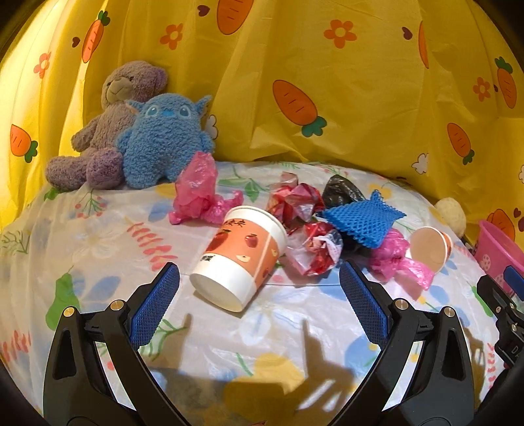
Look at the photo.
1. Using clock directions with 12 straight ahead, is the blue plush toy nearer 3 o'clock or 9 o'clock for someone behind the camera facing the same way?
9 o'clock
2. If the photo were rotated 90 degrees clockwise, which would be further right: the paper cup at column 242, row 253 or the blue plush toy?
The blue plush toy
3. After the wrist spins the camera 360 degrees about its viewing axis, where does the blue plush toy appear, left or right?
Left
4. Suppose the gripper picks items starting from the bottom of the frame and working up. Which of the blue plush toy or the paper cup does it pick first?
The paper cup
